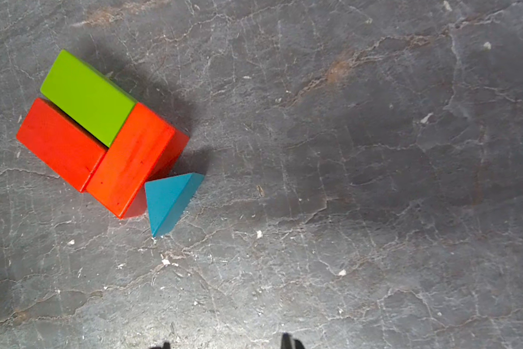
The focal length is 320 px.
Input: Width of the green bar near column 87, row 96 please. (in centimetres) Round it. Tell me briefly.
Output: The green bar near column 87, row 96: about 3 cm.
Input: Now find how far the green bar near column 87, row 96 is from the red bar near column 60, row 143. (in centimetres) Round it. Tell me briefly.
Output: 3 cm or so.
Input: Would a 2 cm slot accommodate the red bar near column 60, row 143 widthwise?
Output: No.
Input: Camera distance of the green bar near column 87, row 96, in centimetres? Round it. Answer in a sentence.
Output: I'd say 20 cm.
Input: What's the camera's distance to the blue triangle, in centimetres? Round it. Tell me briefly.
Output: Depth: 19 cm.
